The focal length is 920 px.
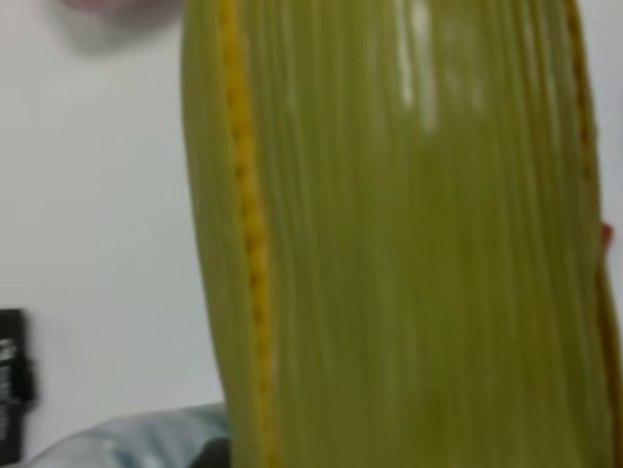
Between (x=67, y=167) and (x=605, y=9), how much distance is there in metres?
0.23

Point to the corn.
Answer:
(412,243)

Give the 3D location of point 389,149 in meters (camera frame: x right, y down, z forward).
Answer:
(0.007, -0.007, 0.081)

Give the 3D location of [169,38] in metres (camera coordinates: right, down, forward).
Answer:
(-0.060, -0.083, 0.402)

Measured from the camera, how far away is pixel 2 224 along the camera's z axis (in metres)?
0.42

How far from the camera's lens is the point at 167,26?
0.40 m

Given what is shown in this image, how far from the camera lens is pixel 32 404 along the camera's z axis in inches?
15.82

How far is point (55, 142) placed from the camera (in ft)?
1.37

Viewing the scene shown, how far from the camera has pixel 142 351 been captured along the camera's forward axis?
0.39 meters

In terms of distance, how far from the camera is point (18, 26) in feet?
1.43

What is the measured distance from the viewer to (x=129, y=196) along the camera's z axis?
400 mm

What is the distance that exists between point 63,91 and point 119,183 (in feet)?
0.17

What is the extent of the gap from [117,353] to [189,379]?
32 mm

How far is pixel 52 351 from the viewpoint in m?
0.40

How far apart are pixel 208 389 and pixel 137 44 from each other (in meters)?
0.15
